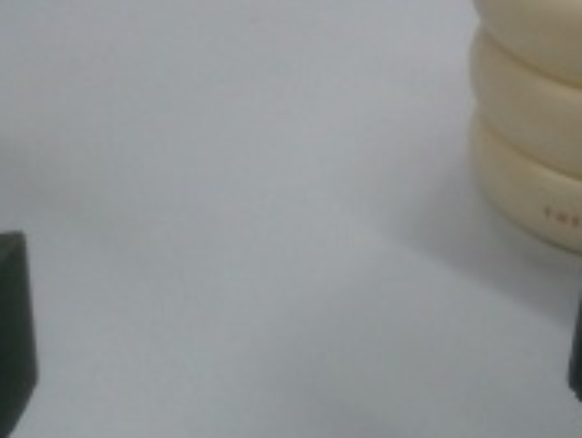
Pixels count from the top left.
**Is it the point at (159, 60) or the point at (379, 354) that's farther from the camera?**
the point at (159, 60)

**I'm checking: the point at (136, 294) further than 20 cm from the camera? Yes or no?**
yes

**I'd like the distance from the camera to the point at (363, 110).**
approx. 32.8 cm

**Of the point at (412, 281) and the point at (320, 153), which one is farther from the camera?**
the point at (320, 153)

